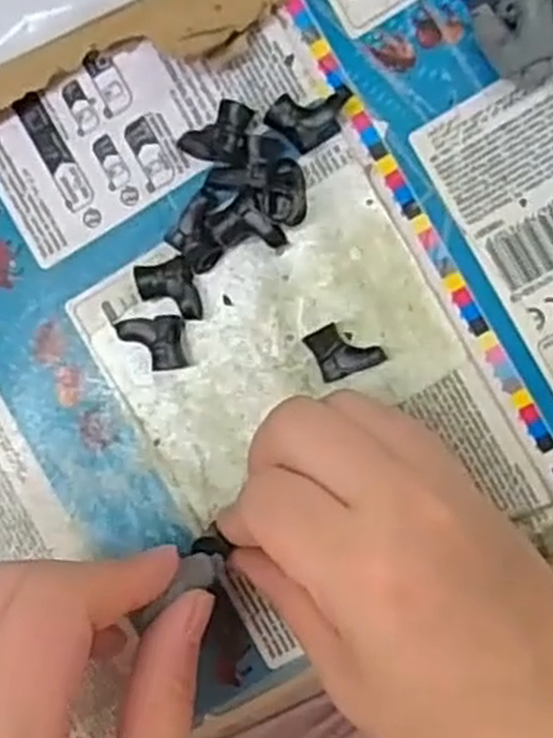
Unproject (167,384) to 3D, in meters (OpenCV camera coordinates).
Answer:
(-0.034, 0.005, 0.270)

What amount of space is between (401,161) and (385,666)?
143 mm

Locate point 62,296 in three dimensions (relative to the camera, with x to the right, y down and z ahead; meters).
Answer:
(-0.068, -0.023, 0.275)

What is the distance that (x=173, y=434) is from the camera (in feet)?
0.891

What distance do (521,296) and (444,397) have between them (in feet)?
0.124

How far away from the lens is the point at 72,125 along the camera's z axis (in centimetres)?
27.1

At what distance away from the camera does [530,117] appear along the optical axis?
247 millimetres

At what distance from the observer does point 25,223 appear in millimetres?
274

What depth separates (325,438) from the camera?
22.5 centimetres

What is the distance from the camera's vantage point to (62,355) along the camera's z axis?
0.276 m

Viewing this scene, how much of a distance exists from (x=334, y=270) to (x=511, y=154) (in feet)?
0.202

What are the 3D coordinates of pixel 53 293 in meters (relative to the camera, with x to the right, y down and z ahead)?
(-0.071, -0.024, 0.275)

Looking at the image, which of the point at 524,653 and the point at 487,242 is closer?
the point at 524,653

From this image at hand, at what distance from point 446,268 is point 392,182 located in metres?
0.030

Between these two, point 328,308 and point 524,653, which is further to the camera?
point 328,308

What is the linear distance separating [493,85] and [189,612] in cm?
17.3

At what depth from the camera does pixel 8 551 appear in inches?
11.08

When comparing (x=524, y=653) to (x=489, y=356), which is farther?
(x=489, y=356)

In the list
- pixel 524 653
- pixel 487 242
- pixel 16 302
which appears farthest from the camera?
pixel 16 302

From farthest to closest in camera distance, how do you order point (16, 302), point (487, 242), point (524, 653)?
point (16, 302), point (487, 242), point (524, 653)

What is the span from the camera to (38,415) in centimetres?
27.7

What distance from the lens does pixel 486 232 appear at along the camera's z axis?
0.251 m

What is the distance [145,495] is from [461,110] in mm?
153
